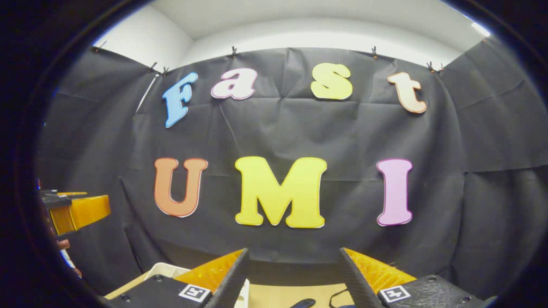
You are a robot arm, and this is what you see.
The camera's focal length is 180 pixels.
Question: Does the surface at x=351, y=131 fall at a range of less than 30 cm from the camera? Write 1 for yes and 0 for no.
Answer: 0

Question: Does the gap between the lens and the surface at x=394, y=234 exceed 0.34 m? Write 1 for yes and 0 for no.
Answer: 1

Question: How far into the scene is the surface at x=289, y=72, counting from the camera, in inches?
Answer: Approx. 32.0 in.

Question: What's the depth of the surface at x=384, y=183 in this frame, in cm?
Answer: Approx. 58.7 cm.

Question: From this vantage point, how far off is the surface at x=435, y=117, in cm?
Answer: Approx. 60.1 cm.

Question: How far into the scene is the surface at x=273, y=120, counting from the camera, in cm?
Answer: Approx. 73.6 cm.

